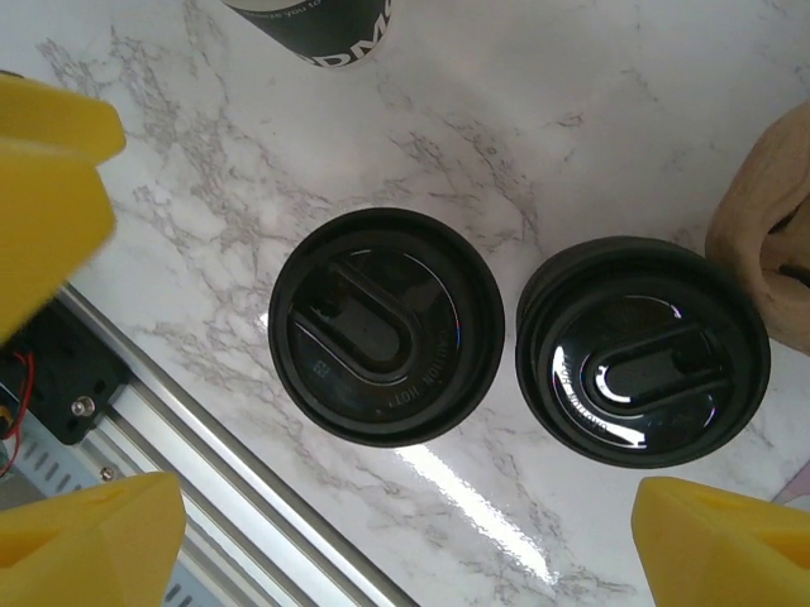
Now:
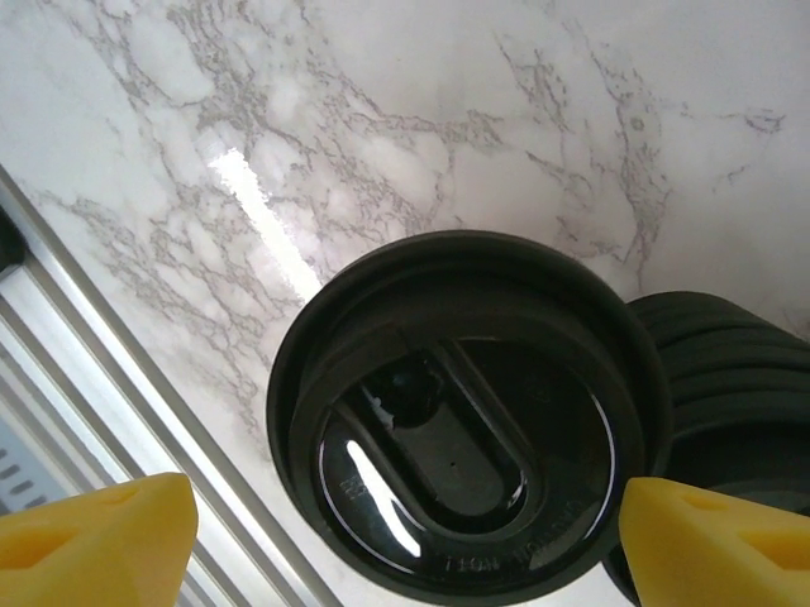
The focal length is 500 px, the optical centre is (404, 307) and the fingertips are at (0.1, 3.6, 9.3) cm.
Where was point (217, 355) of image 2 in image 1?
[268, 407]
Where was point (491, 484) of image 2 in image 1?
[391, 335]
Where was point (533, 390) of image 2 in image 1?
[392, 273]
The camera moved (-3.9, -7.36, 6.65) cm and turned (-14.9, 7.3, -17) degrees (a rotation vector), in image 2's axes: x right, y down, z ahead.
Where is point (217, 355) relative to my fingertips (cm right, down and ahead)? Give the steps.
Match in image 1: (268, 407)
Lens distortion: small
Without the rotation = (268, 407) rotated by (14.9, -7.3, 17) degrees = (194, 223)
Shift in y = 223 - 355 = -132 px
Pixels from centre = 223 - 307 = -84 px
Depth = (focal length × move down - pixels from centre × move ahead) / shift = (500 × (-7.36) - (-84) × 6.65) / (-132) = (-3680 - (-558.6)) / (-132) = -3121.4 / (-132) = 23.6 cm
Right of the camera = (x - centre x) × depth / focal length = (217 - 404) × 23.6 / 500 = -8.8 cm
Down from the camera = (y - centre y) × depth / focal length = (355 - 307) × 23.6 / 500 = 2.3 cm
From the fingertips = (right, down, depth) - fingertips = (-8.8, 2.3, 23.6) - (0.1, 3.6, 9.3) = (-8.9, -1.3, 14.3) cm
Between the fingers? no
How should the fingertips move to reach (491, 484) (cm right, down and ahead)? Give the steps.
Match in image 1: (391, 335)
Lens distortion: small
Without the rotation = (391, 335) rotated by (14.9, -7.3, 17) degrees = (338, 190)
Shift in y = 190 - 484 = -294 px
Pixels from centre = 190 - 307 = -117 px
Depth = (focal length × move down - pixels from centre × move ahead) / shift = (500 × (-7.36) - (-117) × 6.65) / (-294) = (-3680 - (-778.05)) / (-294) = -2901.95 / (-294) = 9.9 cm
Right of the camera = (x - centre x) × depth / focal length = (491 - 404) × 9.9 / 500 = 1.7 cm
Down from the camera = (y - centre y) × depth / focal length = (484 - 307) × 9.9 / 500 = 3.5 cm
From the fingertips = (right, down, depth) - fingertips = (1.7, 3.5, 9.9) - (0.1, 3.6, 9.3) = (1.6, -0.1, 0.6) cm
Between the fingers? maybe
